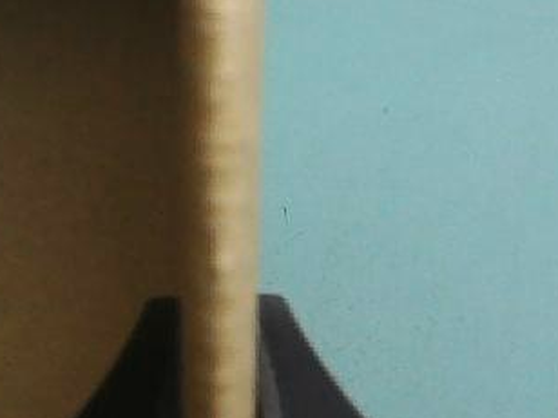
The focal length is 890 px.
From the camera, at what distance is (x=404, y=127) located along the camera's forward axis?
52.1 centimetres

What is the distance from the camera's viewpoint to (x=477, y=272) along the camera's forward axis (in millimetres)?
495

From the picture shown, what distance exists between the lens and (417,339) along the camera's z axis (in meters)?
0.478

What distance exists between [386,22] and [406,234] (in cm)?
13.6

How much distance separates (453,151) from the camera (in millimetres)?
519

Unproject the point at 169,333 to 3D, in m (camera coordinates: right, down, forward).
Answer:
(-0.013, 0.015, 0.107)

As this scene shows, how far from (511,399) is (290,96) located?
0.650 feet

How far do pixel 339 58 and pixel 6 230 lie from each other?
391 mm

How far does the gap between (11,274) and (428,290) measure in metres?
0.350

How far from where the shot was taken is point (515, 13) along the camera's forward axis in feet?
1.829

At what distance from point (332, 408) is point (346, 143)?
1.393ft

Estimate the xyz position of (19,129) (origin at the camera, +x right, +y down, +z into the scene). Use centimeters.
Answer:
(-4.8, -1.5, 16.1)

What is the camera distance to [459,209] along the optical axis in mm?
507

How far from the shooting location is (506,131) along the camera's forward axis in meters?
0.527

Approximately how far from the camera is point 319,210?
49.6 cm

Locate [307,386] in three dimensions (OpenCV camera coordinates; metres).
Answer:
(0.003, 0.019, 0.097)

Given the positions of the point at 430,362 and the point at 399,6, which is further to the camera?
the point at 399,6

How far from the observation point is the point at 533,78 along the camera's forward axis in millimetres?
543

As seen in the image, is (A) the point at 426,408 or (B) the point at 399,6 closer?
(A) the point at 426,408

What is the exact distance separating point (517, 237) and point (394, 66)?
12.1 centimetres
